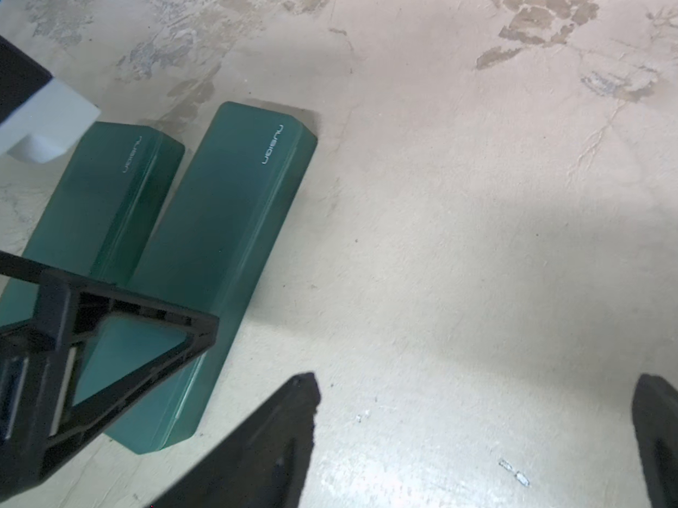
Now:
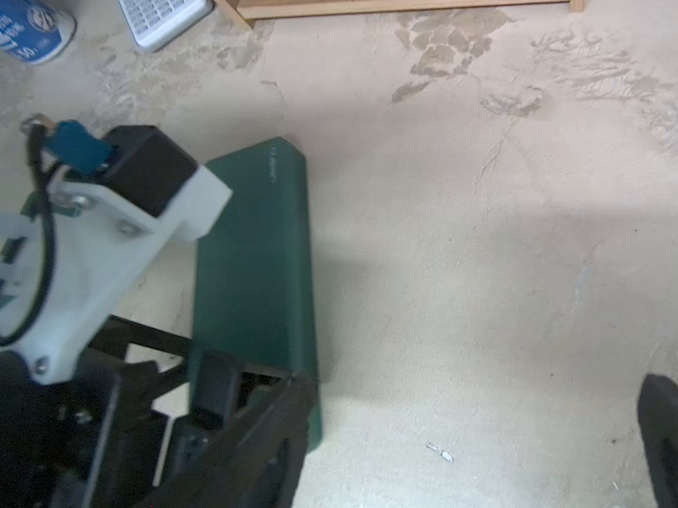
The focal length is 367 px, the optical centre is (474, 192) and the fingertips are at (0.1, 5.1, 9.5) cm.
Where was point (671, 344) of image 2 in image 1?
out of view
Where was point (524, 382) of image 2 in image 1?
[617, 412]
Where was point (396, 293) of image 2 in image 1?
[471, 286]
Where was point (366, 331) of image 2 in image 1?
[436, 323]
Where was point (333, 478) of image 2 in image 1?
[392, 480]
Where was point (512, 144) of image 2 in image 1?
[618, 133]
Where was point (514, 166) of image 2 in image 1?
[618, 159]
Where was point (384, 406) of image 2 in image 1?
[453, 411]
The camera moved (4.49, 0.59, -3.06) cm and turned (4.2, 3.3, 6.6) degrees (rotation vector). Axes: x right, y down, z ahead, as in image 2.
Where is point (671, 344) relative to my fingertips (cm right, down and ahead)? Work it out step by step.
Same point in image 1: out of view, so can't triangulate
Depth by eye ≈ 20.5 cm
Right of the camera ≈ 11.0 cm
Down from the camera ≈ 7.9 cm
Offset = (right, down, depth) - fingertips = (11.0, 7.9, 20.5) - (0.1, 5.1, 9.5) = (10.9, 2.8, 11.0) cm
Between the fingers? no
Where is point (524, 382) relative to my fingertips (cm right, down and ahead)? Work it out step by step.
Same point in image 1: (617, 412)
Lens distortion: small
Without the rotation = (617, 412) rotated by (-4.2, -3.3, -6.6) degrees = (625, 427)
Shift in x = 625 - 524 = 101 px
Pixels from centre = 625 - 474 = 151 px
Depth = (focal length · move right - pixels from centre · move ahead) / shift = (367 · 4.49 - 151 · (-3.06)) / 101 = (1647.83 - (-462.06)) / 101 = 2109.89 / 101 = 20.9 cm
Right of the camera ≈ 2.9 cm
Down from the camera ≈ 10.1 cm
Offset = (right, down, depth) - fingertips = (2.9, 10.1, 20.9) - (0.1, 5.1, 9.5) = (2.8, 5.0, 11.4) cm
Between the fingers? no
